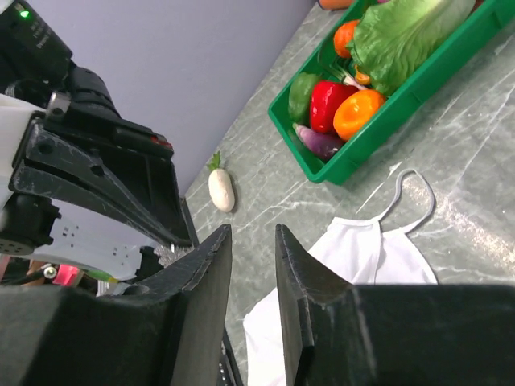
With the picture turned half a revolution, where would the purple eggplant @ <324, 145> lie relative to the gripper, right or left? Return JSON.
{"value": "left"}

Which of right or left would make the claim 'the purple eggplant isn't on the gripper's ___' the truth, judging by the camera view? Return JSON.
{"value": "left"}

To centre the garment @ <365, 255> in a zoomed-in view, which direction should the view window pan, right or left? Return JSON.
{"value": "right"}

